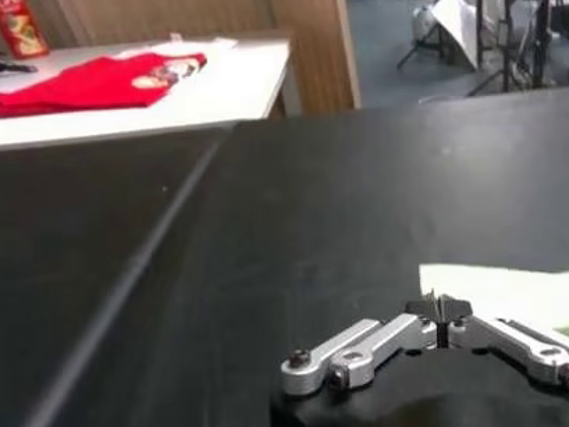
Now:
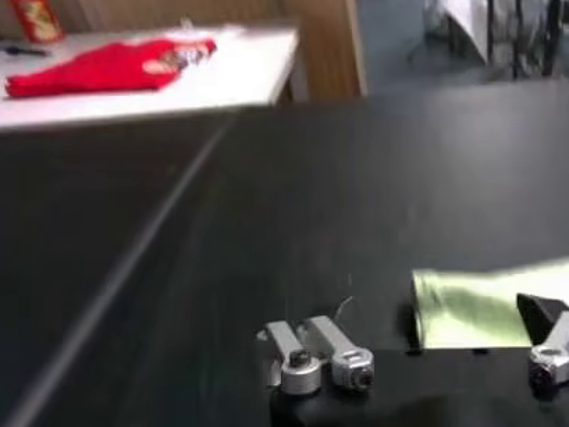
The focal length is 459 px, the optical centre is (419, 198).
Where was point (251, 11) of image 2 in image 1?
[242, 23]
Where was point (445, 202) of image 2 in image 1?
[448, 215]
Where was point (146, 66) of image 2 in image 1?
[135, 81]
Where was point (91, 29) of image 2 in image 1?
[77, 44]
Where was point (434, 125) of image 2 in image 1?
[433, 136]
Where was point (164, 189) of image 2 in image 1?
[158, 208]
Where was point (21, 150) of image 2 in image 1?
[7, 170]
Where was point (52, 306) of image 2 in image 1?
[42, 336]
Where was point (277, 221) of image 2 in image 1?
[276, 240]
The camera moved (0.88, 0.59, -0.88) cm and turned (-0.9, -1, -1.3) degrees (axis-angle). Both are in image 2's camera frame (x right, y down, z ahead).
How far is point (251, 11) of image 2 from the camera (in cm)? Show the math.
Same point in image 1: (242, 23)
Lens distortion: small
Without the rotation = (242, 23) rotated by (0.9, 1, 1.3) degrees = (254, 12)
Parallax in x = 254 - 251 = 3 px, too small to triangulate
Depth ≈ 128.9 cm
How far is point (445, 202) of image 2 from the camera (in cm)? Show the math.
Same point in image 1: (448, 215)
Lens distortion: small
Without the rotation = (448, 215) rotated by (0.9, 1, 1.3) degrees = (456, 209)
Parallax in x = 456 - 445 = 11 px
Pixels from centre = 456 - 419 = 37 px
Depth = (focal length * move right - pixels from centre * move ahead) / parallax = (459 * 0.88 - 37 * (-0.88)) / 11 = (403.92 - (-32.56)) / 11 = 436.48 / 11 = 39.7 cm
